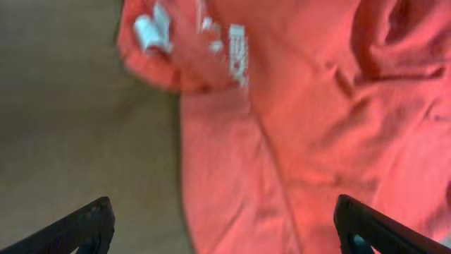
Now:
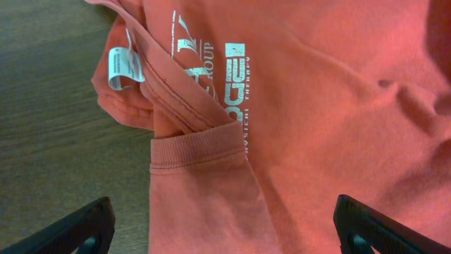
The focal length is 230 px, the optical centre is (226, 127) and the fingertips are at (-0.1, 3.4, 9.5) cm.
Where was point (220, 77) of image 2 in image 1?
[226, 50]
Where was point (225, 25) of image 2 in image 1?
[229, 9]
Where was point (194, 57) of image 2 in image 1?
[210, 33]
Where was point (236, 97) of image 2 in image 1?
[239, 66]
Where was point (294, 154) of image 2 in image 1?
[277, 109]
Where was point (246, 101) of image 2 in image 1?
[246, 69]
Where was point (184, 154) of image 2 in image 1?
[210, 108]
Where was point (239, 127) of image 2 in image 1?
[243, 89]
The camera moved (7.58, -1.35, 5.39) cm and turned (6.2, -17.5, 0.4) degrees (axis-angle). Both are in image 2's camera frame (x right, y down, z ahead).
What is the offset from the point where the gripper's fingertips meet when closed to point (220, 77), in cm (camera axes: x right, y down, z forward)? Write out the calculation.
In image 1: (226, 50)
Lens distortion: small
With the camera's turn undone = (226, 50) rotated by (-6.2, 17.5, -0.4) degrees = (297, 74)
Shift in x = 297 - 220 = 77 px
Pixels from centre = 297 - 226 = 71 px
Depth = (focal length * move right - pixels from centre * move ahead) / shift = (230 * 7.58 - 71 * 5.39) / 77 = (1743.4 - 382.69) / 77 = 1360.71 / 77 = 17.7 cm
Right of the camera = (x - centre x) * depth / focal length = (220 - 226) * 17.7 / 230 = -0.5 cm
Down from the camera = (y - centre y) * depth / focal length = (77 - 127) * 17.7 / 230 = -3.8 cm
Offset = (right, down, depth) - fingertips = (-0.5, -3.8, 17.7) - (-0.1, 3.4, 9.5) = (-0.4, -7.2, 8.2) cm
Between the fingers? no
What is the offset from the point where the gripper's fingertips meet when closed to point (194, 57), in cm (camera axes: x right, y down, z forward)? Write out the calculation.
In image 1: (210, 33)
Lens distortion: small
With the camera's turn undone = (210, 33) rotated by (-6.2, 17.5, -0.4) degrees = (280, 59)
Shift in x = 280 - 194 = 86 px
Pixels from centre = 280 - 226 = 54 px
Depth = (focal length * move right - pixels from centre * move ahead) / shift = (230 * 7.58 - 54 * 5.39) / 86 = (1743.4 - 291.06) / 86 = 1452.34 / 86 = 16.9 cm
Right of the camera = (x - centre x) * depth / focal length = (194 - 226) * 16.9 / 230 = -2.4 cm
Down from the camera = (y - centre y) * depth / focal length = (57 - 127) * 16.9 / 230 = -5.1 cm
Offset = (right, down, depth) - fingertips = (-2.4, -5.1, 16.9) - (-0.1, 3.4, 9.5) = (-2.3, -8.5, 7.4) cm
Between the fingers? no
